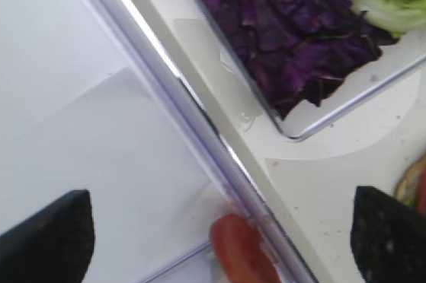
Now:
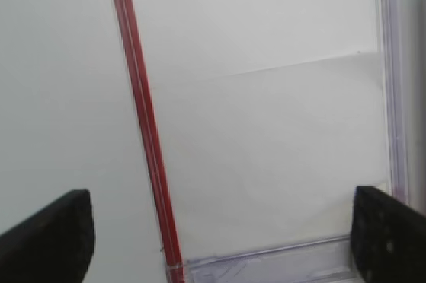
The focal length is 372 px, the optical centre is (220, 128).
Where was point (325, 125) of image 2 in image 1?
[118, 154]
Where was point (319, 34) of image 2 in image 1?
[61, 74]
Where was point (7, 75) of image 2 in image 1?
out of view
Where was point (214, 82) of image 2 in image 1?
out of view
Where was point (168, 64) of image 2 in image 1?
out of view
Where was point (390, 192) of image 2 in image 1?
[220, 189]
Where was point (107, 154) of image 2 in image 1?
out of view
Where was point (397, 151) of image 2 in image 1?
[204, 149]
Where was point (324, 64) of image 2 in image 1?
[82, 99]
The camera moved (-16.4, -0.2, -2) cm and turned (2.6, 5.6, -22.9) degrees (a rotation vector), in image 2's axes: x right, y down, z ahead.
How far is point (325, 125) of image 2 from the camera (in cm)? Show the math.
In image 1: (118, 154)
Lens distortion: small
With the camera's turn undone = (118, 154) rotated by (-2.6, -5.6, 22.9) degrees = (73, 121)
Disparity in x = 73 - 325 = -252 px
Pixels from centre = 73 - 220 = -147 px
Depth = (focal length * move right - pixels from centre * move ahead) / disparity = (372 * (-16.4) - (-147) * (-2)) / (-252) = (-6100.8 - 294) / (-252) = -6394.8 / (-252) = 25.4 cm
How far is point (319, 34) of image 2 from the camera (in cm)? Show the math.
In image 1: (61, 74)
Lens distortion: small
With the camera's turn undone = (61, 74) rotated by (-2.6, -5.6, 22.9) degrees = (51, 22)
Disparity in x = 51 - 319 = -268 px
Pixels from centre = 51 - 220 = -169 px
Depth = (focal length * move right - pixels from centre * move ahead) / disparity = (372 * (-16.4) - (-169) * (-2)) / (-268) = (-6100.8 - 338) / (-268) = -6438.8 / (-268) = 24.0 cm
